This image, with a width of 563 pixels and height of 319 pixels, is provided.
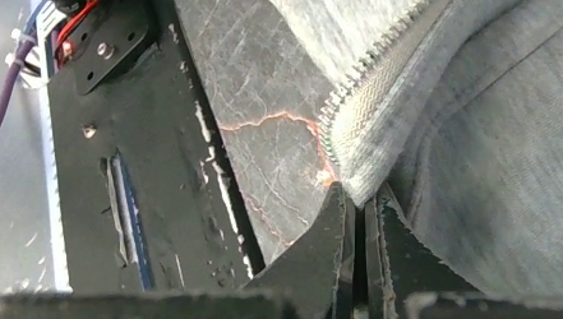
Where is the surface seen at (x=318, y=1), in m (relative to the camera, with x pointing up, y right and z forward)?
(0.066, 0.016, 0.229)

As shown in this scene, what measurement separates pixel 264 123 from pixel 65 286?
14.9cm

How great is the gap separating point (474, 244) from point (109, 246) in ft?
0.700

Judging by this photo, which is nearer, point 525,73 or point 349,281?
point 349,281

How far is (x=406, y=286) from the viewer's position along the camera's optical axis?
0.079 m

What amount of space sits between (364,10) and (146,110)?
168mm

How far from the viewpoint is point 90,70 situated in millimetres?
381

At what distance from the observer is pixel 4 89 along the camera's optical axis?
17.35 inches

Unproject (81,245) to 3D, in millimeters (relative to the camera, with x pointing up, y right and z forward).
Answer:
(-48, -109, 331)

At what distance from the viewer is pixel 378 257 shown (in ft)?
0.306

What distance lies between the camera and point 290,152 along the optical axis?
10.14 inches

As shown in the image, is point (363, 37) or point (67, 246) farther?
point (67, 246)

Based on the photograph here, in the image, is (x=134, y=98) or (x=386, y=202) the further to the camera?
(x=134, y=98)

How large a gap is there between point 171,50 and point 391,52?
24.3cm

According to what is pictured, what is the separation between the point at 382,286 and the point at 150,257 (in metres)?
0.232

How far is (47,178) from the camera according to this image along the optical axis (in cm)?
37.8

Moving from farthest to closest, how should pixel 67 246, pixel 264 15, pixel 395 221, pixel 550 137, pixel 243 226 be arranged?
pixel 67 246, pixel 264 15, pixel 243 226, pixel 550 137, pixel 395 221

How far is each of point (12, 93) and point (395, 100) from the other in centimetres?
40.3

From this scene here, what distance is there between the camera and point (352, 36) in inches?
8.61

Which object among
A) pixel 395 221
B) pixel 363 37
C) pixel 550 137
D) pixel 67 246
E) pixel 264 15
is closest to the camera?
pixel 395 221

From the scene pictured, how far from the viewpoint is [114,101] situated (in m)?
0.362

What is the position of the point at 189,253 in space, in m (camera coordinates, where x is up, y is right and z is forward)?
(-0.045, -0.043, 0.279)

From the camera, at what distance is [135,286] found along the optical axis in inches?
11.47
